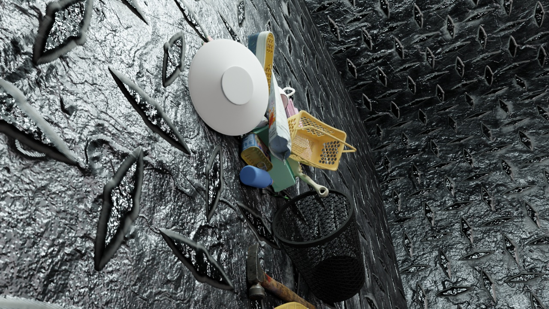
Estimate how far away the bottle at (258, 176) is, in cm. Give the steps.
Edges: (239, 172), (272, 182)
Real size: about 8.8 cm
Size in pixels = sqrt((272 - 239)^2 + (182 - 172)^2) = 34 px
Focal length: about 390 px
Depth = focal length * real size / size in pixels = 390 * 8.8 / 34 = 100.9 cm
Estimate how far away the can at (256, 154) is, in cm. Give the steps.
Edges: (244, 136), (269, 170)
Real size: about 11.0 cm
Size in pixels = sqrt((269 - 244)^2 + (170 - 136)^2) = 42 px
Depth = focal length * real size / size in pixels = 390 * 11.0 / 42 = 102.1 cm
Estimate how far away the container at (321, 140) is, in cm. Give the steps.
Edges: (289, 117), (354, 152)
Real size: about 21.3 cm
Size in pixels = sqrt((354 - 289)^2 + (152 - 117)^2) = 74 px
Depth = focal length * real size / size in pixels = 390 * 21.3 / 74 = 112.3 cm
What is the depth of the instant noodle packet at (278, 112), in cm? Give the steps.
Edges: (273, 74), (276, 158)
Real size: about 23.0 cm
Size in pixels = sqrt((276 - 273)^2 + (158 - 74)^2) = 84 px
Depth = focal length * real size / size in pixels = 390 * 23.0 / 84 = 106.8 cm
